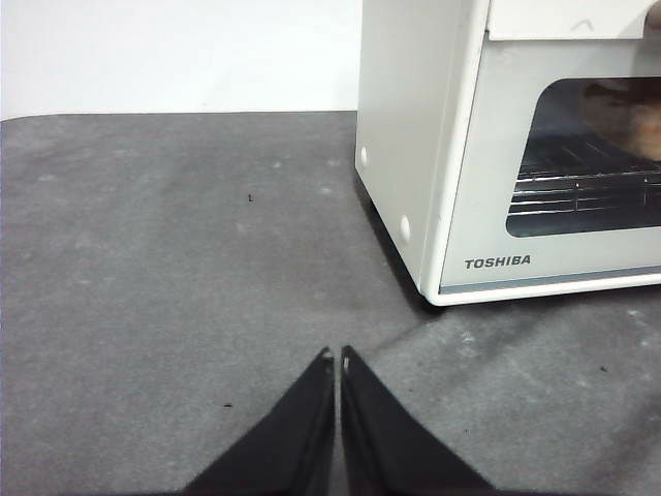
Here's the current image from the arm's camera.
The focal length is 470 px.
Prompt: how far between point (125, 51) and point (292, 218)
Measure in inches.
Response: about 15.0 inches

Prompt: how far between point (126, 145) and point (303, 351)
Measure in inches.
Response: about 15.9 inches

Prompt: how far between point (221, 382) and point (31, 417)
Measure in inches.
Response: about 3.8 inches

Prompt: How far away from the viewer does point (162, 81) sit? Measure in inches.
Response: about 25.3 inches

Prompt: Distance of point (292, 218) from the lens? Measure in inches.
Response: about 16.8 inches

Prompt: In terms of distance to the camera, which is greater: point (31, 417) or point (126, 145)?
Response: point (126, 145)

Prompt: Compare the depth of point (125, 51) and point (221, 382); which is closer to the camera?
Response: point (221, 382)

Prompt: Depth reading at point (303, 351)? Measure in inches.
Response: about 11.3 inches

